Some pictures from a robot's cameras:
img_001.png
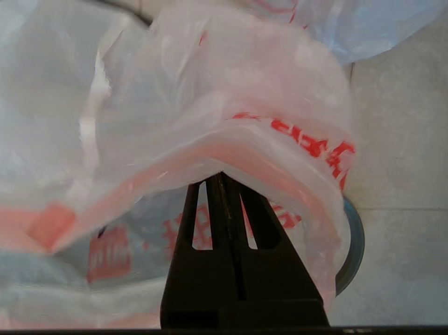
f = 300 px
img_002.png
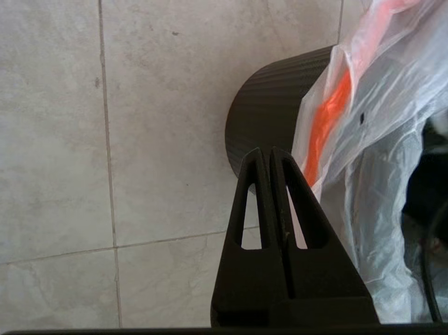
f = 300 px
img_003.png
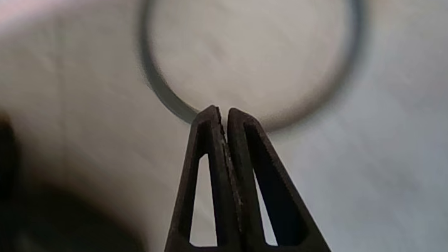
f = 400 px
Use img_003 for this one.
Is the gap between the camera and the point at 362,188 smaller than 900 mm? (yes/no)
yes

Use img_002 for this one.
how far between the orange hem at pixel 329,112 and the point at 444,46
about 56 mm

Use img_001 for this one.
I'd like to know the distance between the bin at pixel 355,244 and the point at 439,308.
about 205 mm

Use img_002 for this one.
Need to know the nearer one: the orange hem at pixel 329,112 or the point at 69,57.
the orange hem at pixel 329,112

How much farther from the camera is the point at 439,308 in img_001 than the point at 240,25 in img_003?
89 mm

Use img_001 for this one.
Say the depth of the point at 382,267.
about 527 mm

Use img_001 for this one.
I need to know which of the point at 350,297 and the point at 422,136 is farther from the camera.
the point at 350,297

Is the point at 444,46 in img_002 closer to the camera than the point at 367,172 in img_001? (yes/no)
yes

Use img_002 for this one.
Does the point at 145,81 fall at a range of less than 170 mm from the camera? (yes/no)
no

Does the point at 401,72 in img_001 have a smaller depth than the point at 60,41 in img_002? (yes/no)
no

